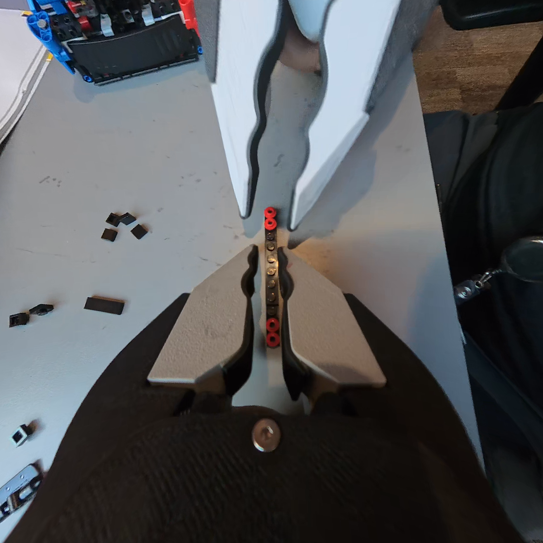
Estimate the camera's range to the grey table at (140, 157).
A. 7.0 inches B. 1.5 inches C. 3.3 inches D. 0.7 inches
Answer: A
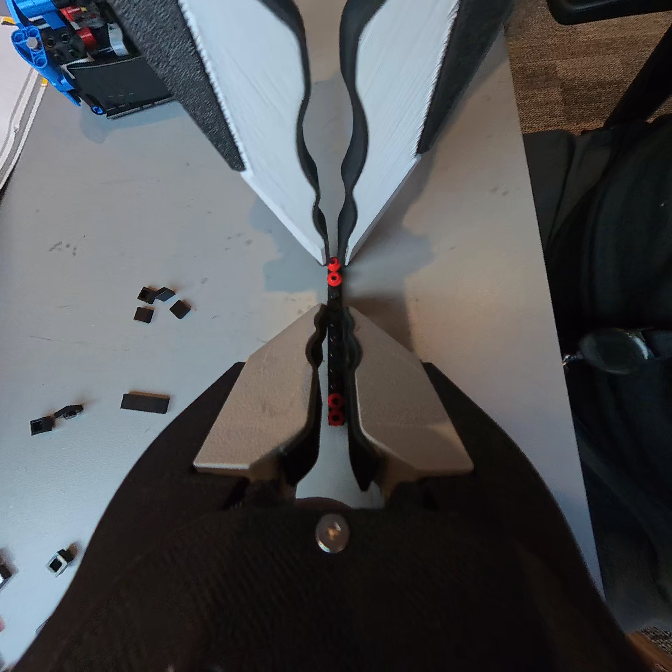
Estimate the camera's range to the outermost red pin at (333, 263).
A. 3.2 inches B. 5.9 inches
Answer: B
